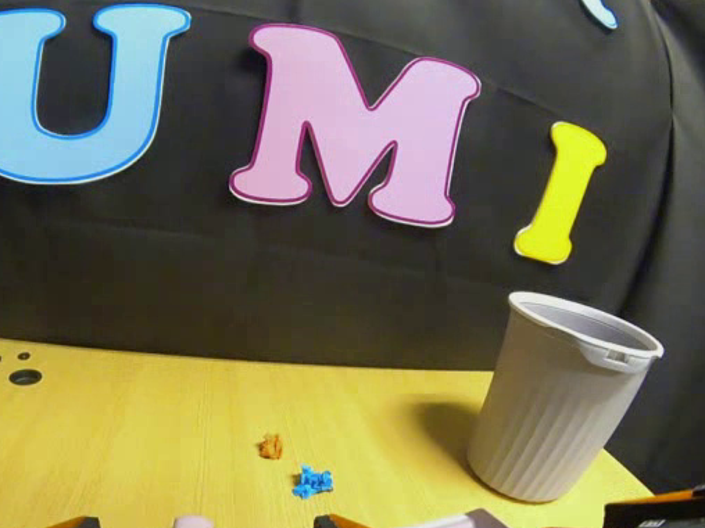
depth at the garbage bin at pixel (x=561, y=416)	444 mm
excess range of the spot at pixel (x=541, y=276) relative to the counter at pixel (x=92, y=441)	396 mm
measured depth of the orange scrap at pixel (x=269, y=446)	510 mm
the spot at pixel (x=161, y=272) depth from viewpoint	632 mm
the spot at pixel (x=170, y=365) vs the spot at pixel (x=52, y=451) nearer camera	The spot at pixel (x=52, y=451)
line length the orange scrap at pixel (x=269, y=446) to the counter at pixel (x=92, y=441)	230 mm
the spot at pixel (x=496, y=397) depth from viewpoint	541 mm
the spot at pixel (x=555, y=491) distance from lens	471 mm
